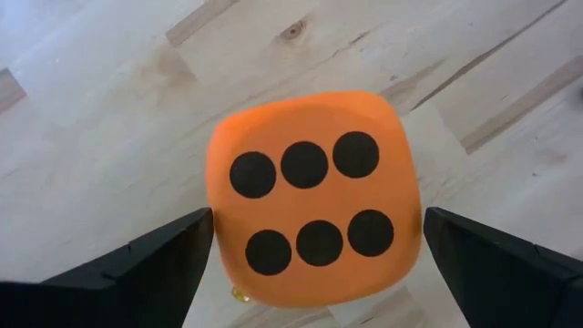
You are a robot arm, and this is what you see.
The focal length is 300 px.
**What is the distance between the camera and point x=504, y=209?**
7.2 inches

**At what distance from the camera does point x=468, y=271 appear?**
3.3 inches

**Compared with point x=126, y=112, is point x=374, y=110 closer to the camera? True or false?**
true

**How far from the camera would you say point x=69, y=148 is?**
7.5 inches

